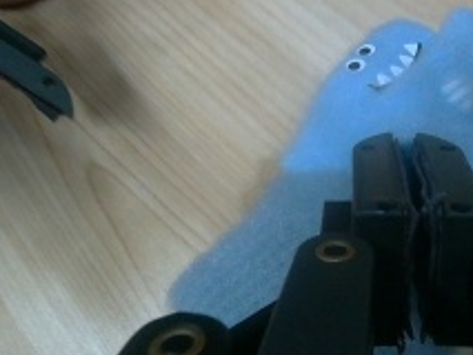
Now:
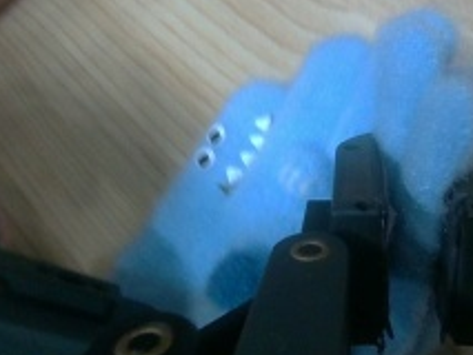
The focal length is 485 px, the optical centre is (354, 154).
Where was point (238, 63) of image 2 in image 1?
[338, 50]
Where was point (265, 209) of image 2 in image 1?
hidden
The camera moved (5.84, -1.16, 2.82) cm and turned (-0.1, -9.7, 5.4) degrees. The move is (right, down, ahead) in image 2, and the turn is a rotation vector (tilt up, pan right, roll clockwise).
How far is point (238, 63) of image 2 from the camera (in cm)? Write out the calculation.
Match in image 1: (338, 50)
Lens distortion: small
Corrected for the turn = (338, 50) rotated by (0.1, 9.7, -5.4) degrees = (411, 46)
Shift in x = 411 - 238 = 173 px
Pixels from centre = 411 - 354 = 57 px
Depth = (focal length * move right - pixels from centre * move ahead) / shift = (485 * 5.84 - 57 * 2.82) / 173 = (2832.4 - 160.74) / 173 = 2671.66 / 173 = 15.4 cm
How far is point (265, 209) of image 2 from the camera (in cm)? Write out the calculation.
Match in image 1: hidden, so can't triangulate
Estimated depth ~ 10.3 cm
